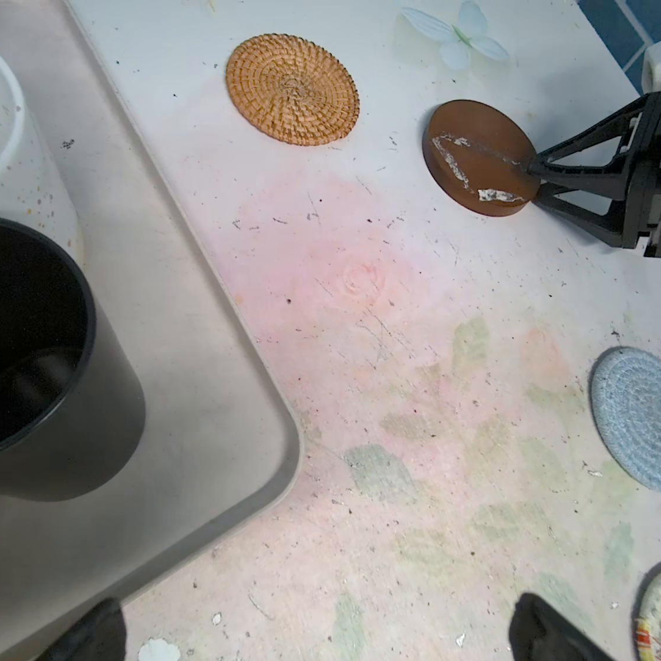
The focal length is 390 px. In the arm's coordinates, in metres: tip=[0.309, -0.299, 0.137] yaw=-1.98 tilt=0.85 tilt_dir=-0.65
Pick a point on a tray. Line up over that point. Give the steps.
Tray: pixel (182, 377)
Going straight down, the gripper lands at: (249, 574)
Offset right in the image ≈ -0.045 m
Offset up in the image ≈ 0.098 m
Image right, in the arm's axes = (cos(yaw), sin(yaw)) = (cos(-1.98), sin(-1.98)) = (-0.398, -0.917)
Image up, in the arm's axes = (-sin(yaw), cos(yaw)) = (0.917, -0.398)
Move = offset right × image right + offset up × image up = -0.045 × (-0.398, -0.917) + 0.098 × (0.917, -0.398) = (0.108, 0.002) m
Goal = tip + move = (0.309, -0.299) + (0.108, 0.002) = (0.417, -0.297) m
Distance to move = √(0.108² + 0.002²) = 0.108 m
Lined up before the move (within 0.02 m)? 0.108 ≥ 0.02, so no
